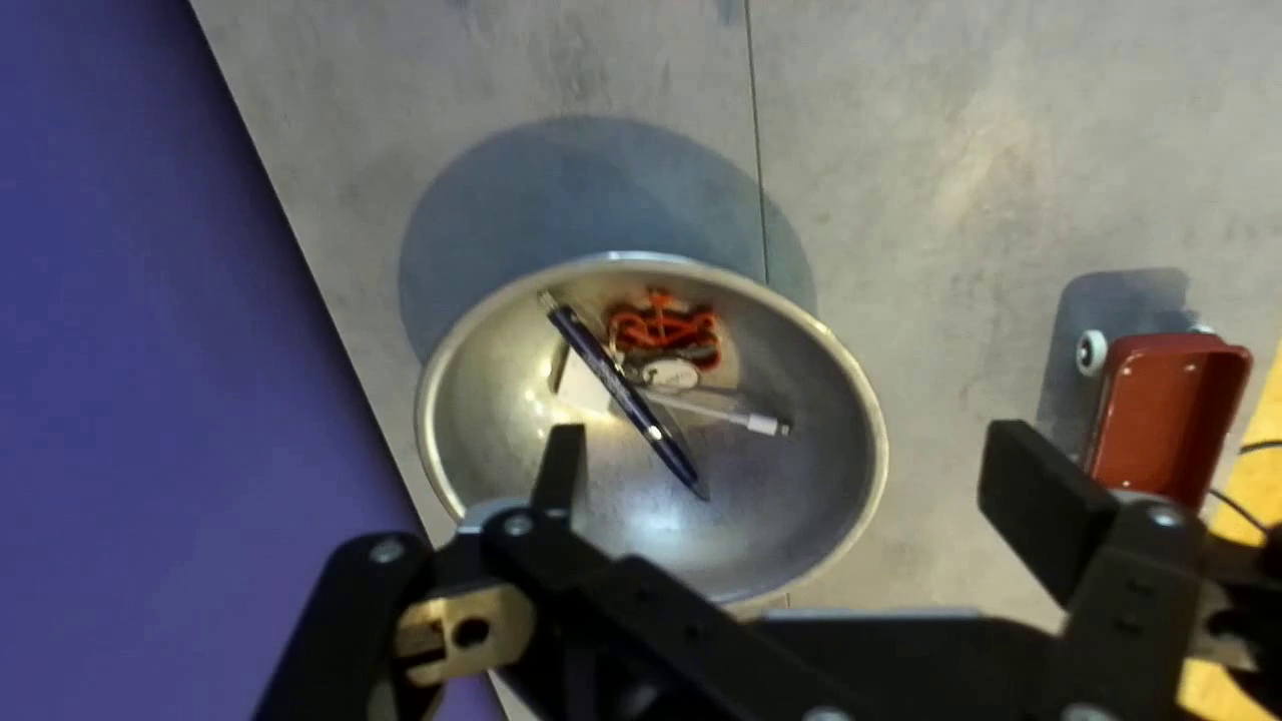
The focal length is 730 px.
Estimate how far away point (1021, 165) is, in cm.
29.6
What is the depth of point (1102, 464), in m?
0.34
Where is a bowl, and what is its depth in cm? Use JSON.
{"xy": [749, 542], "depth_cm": 37.3}
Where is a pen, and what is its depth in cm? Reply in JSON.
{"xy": [576, 333], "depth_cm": 33.2}
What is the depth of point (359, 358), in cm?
39.0
